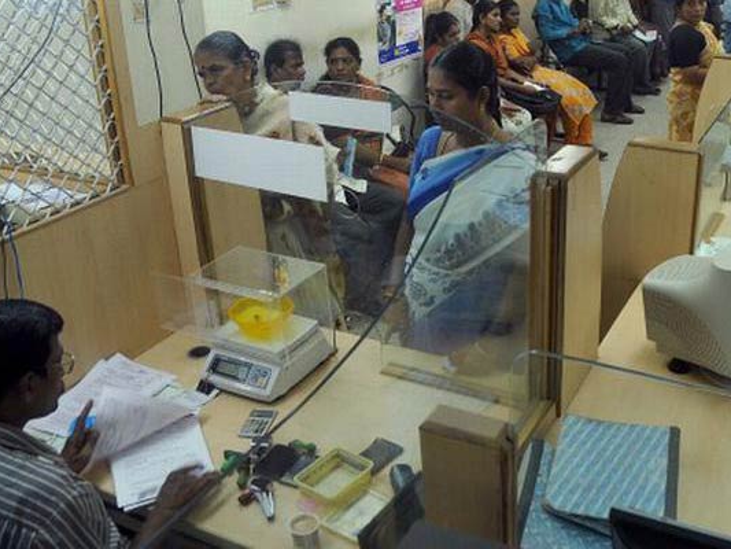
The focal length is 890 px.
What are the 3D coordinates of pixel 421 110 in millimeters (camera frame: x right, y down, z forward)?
(209, -610, 3320)

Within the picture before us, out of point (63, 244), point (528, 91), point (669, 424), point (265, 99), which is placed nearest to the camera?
point (669, 424)

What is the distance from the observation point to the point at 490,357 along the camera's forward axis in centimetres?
190

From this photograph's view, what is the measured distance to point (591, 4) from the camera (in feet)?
22.1

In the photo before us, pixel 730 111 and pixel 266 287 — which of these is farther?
pixel 730 111

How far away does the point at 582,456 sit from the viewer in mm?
1708

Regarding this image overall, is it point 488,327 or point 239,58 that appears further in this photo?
point 239,58

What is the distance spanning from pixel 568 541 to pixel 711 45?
426cm

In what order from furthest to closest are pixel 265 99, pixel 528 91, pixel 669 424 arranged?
1. pixel 528 91
2. pixel 265 99
3. pixel 669 424

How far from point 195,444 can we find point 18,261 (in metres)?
0.61

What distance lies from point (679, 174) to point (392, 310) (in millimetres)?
798

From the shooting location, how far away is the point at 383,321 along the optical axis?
2.20m

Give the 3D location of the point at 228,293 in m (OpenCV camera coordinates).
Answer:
(-0.34, 0.05, 2.22)

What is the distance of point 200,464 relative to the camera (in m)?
1.82

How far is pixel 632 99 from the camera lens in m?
6.81

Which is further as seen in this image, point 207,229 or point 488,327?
point 207,229

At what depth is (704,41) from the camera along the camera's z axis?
4605 mm

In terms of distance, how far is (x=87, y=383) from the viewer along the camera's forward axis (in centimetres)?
220

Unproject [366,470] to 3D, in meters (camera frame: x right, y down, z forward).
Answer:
(0.00, 0.38, 1.73)

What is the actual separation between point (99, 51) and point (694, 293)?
1.53 metres

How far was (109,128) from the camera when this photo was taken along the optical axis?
231 cm

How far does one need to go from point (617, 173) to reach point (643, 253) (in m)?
0.22

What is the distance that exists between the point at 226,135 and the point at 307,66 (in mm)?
2261
